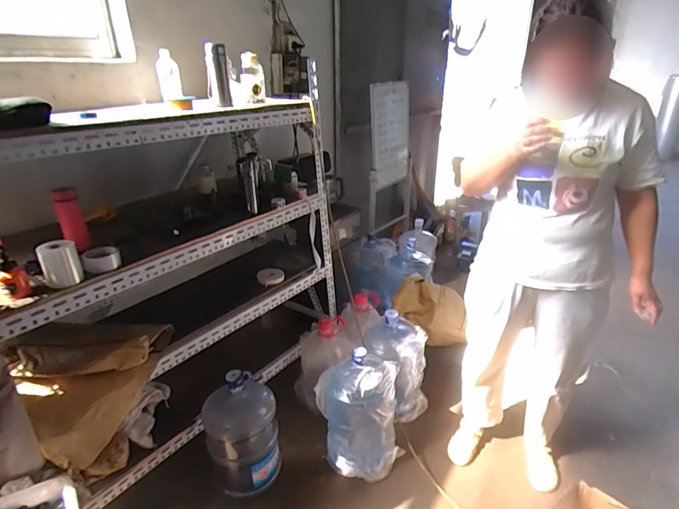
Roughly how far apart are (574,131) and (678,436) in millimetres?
1533

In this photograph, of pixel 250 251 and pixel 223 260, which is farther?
pixel 250 251

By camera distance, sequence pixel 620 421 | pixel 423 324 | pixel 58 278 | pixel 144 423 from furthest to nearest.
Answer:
pixel 423 324, pixel 620 421, pixel 144 423, pixel 58 278

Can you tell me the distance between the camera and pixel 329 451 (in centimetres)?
167.5

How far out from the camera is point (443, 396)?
2121 mm

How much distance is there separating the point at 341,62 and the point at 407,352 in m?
1.760

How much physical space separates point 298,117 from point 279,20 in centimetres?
78.5

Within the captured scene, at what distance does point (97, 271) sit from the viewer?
3.730 feet

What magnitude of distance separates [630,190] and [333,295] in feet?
4.190

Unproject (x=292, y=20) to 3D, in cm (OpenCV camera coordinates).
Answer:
(-23.1, -116.0, 205.7)

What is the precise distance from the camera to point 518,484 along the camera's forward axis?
1.566 meters

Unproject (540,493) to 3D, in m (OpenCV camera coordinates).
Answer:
(0.746, 0.888, 1.539)

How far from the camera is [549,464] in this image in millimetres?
1556

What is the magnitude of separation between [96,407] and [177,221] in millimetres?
600

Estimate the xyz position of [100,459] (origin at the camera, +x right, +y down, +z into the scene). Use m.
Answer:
(-0.712, 0.612, 1.236)

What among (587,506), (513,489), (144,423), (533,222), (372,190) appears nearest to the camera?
(587,506)

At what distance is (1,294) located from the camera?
37.85 inches

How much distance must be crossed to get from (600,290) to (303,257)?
1279mm

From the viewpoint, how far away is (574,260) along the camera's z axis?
3.838 feet

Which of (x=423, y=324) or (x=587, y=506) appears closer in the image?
(x=587, y=506)

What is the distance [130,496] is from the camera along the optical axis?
4.473 ft

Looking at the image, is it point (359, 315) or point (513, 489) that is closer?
point (513, 489)

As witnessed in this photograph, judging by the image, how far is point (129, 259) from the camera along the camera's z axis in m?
1.226
